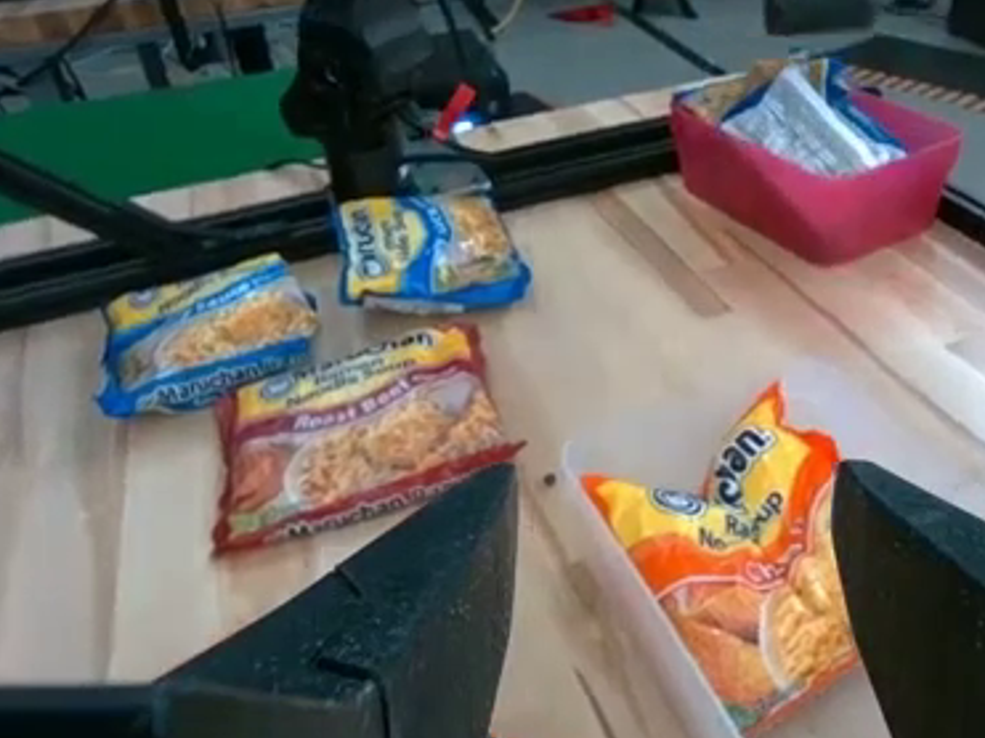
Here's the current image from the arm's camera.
**How far does the yellow-and-blue noodle packet at pixel (213, 330) sit to either side of the jaws? Use centimeters.**
left by 23.5 cm

